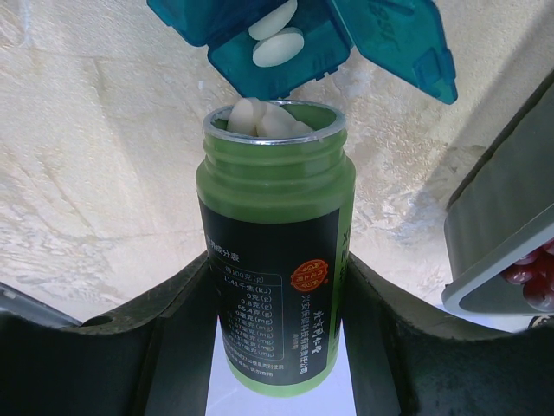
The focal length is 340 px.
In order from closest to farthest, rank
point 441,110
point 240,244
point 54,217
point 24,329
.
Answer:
point 24,329
point 240,244
point 441,110
point 54,217

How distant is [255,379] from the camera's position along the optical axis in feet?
0.413

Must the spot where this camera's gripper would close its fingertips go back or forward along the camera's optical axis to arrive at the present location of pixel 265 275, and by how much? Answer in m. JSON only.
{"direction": "back", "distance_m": 0.049}

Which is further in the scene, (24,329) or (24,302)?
(24,302)

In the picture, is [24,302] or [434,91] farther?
[24,302]

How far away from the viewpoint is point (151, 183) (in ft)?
0.621

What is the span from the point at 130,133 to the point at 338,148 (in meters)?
0.109

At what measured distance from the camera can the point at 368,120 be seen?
0.159m

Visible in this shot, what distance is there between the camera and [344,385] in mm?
438

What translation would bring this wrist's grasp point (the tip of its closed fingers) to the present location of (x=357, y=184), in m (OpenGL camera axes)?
(0.045, 0.035, -0.052)

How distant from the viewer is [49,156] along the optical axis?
16.6cm

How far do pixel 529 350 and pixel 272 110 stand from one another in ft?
0.304

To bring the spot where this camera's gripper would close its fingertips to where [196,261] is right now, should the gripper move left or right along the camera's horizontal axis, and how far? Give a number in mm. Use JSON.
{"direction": "left", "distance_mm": 30}

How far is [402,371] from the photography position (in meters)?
0.068

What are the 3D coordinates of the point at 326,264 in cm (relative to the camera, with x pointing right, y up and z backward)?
(1.3, -1.6, -10.5)

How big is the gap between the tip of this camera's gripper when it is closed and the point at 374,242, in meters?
0.144

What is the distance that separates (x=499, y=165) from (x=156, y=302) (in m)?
0.166

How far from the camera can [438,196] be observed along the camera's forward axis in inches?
8.62

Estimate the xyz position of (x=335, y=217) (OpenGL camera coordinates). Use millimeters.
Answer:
(15, -1, -98)

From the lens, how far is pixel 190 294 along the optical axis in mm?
93

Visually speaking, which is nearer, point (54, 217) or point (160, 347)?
point (160, 347)

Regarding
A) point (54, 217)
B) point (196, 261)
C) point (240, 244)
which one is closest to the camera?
point (240, 244)

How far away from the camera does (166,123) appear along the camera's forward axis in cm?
15.3

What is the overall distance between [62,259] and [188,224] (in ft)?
0.390

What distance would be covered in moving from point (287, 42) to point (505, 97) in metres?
0.112

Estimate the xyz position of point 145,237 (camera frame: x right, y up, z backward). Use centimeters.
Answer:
(-9.9, -1.8, -24.3)
